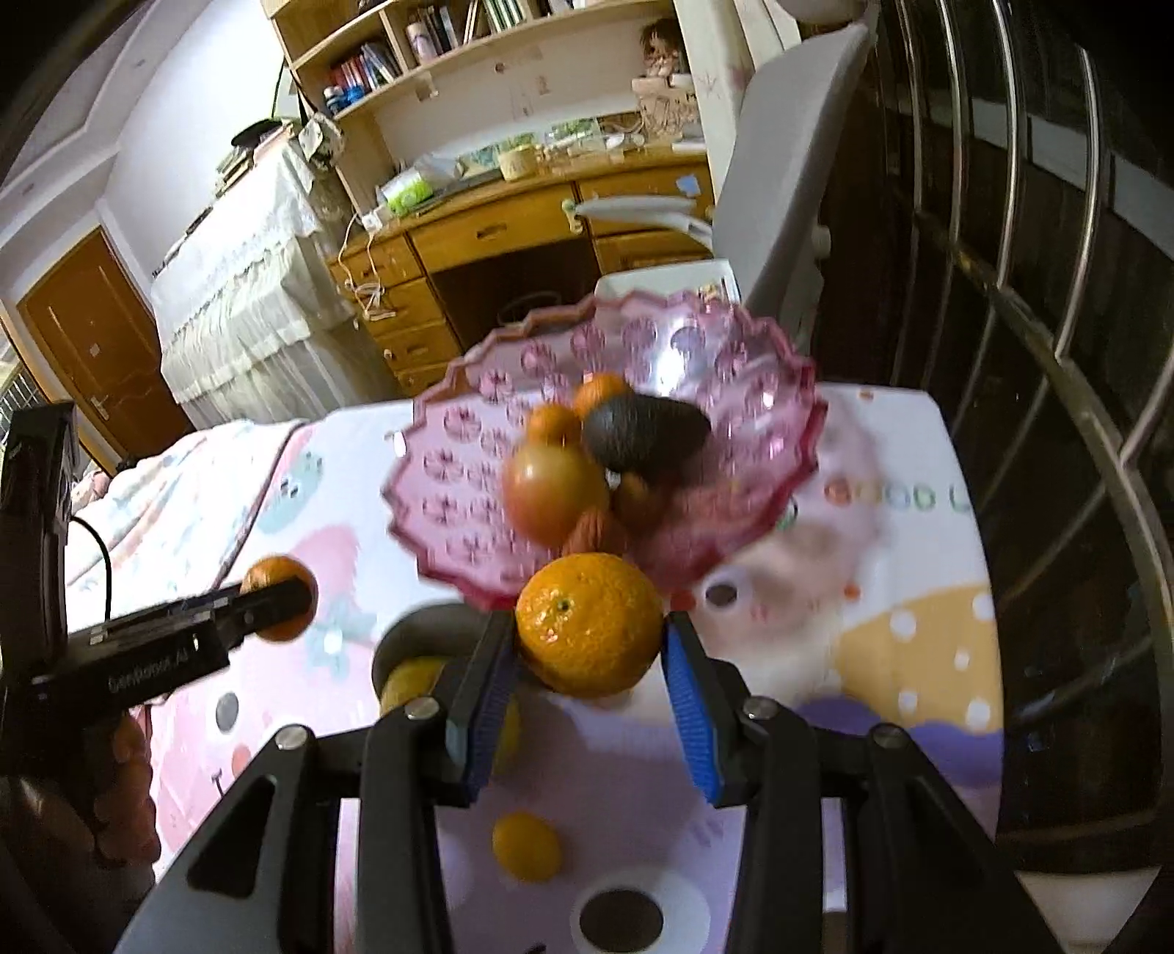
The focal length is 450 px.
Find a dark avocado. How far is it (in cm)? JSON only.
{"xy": [646, 435], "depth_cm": 26.4}
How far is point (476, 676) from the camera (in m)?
0.090
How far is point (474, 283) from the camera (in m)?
1.326
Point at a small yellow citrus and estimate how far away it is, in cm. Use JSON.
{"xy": [527, 846], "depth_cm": 16.0}
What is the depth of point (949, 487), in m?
0.234
